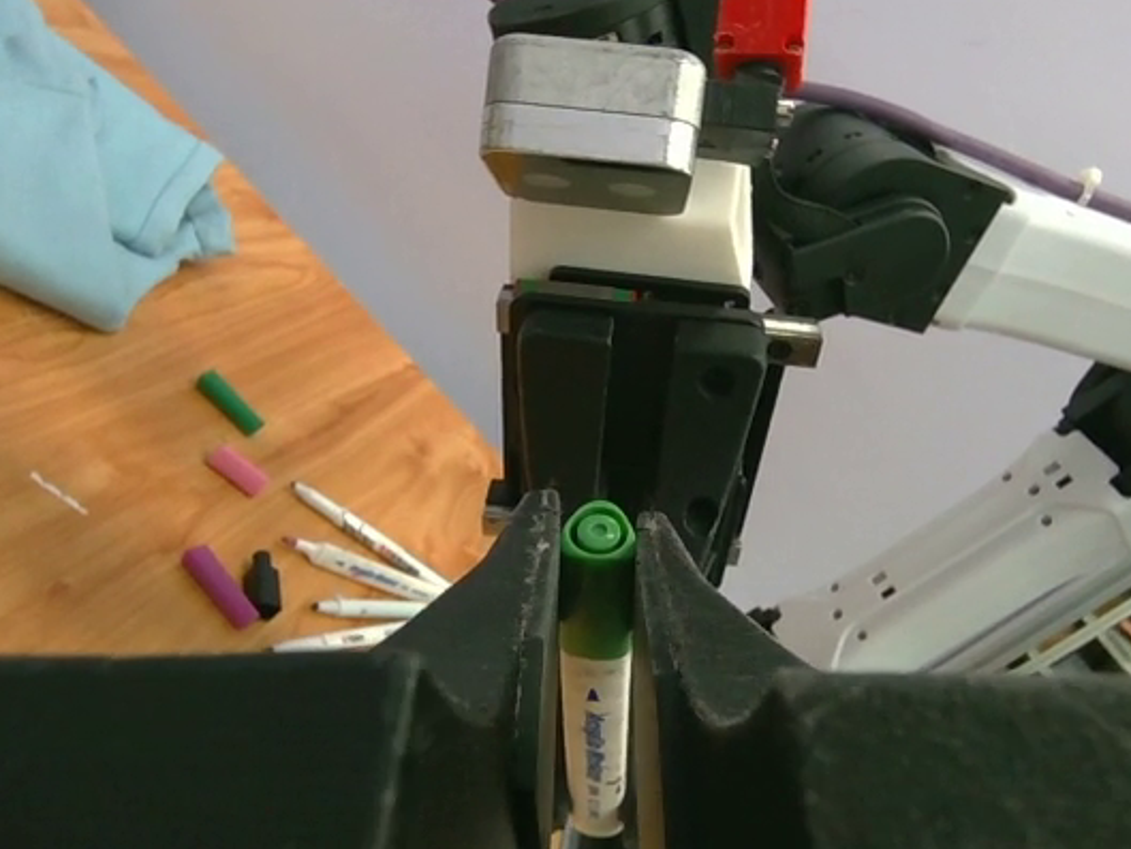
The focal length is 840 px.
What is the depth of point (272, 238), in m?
0.65
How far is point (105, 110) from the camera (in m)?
0.50
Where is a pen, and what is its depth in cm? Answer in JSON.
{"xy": [326, 507], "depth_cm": 46.9}
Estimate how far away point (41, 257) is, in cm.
39.1
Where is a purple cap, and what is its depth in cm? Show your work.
Pixel: (217, 582)
Edges: (190, 550), (252, 624)
Size in the image = √((252 − 190)² + (624 − 550)²) = 97 px
Physical size ≈ 4.3 cm
Distance = focal length × physical size ÷ size in the image = 840 × 4.3 ÷ 97 = 37.2 cm
